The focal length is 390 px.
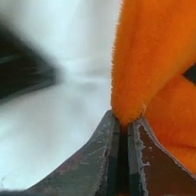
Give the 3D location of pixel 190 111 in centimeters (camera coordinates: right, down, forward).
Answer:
(5.1, 0.7, 21.2)

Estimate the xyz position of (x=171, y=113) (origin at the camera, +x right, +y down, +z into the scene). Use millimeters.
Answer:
(40, 8, 210)

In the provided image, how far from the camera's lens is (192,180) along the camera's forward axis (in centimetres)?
7.9

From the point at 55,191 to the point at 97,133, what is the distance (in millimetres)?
40

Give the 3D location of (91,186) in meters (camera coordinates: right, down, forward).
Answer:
(-0.001, 0.018, 0.079)

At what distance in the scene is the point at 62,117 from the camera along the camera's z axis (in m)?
0.340

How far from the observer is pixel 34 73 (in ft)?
0.791

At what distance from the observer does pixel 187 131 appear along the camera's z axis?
20.9cm

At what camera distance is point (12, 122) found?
1.121 ft

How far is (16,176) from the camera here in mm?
343

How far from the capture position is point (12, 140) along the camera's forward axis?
342 mm

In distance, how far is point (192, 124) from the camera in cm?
21.1

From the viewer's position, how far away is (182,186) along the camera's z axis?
8.0 centimetres
